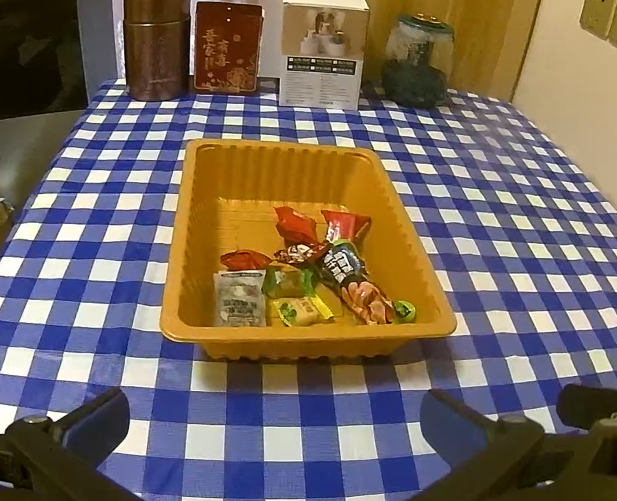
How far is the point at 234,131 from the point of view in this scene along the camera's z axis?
62.8 cm

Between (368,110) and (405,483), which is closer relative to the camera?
(405,483)

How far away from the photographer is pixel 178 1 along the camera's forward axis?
23.89 inches

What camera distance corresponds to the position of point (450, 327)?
0.312 meters

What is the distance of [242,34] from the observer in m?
0.653

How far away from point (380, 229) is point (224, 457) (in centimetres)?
26.5

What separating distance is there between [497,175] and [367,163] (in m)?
0.259

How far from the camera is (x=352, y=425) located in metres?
0.310

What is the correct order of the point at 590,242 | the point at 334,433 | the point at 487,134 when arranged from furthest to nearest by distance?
the point at 487,134, the point at 590,242, the point at 334,433

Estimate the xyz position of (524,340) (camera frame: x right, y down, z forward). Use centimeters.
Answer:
(21.1, 8.2, 39.0)

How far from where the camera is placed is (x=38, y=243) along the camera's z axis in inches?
15.93

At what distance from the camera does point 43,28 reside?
702 mm

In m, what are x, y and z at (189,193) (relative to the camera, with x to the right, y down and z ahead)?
(-0.107, -0.052, 0.392)

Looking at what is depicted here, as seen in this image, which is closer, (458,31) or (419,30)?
(419,30)

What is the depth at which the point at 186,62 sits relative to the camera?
0.685 metres

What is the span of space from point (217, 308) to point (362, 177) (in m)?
0.234

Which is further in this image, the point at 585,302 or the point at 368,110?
the point at 368,110

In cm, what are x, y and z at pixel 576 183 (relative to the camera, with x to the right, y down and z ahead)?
(45.6, -12.2, 65.6)

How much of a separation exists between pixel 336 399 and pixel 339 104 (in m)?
0.530

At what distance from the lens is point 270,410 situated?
12.22 inches

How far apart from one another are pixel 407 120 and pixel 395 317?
0.465 metres

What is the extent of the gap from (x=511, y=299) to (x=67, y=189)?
51.9 cm

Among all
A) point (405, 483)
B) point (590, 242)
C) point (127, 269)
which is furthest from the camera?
point (590, 242)
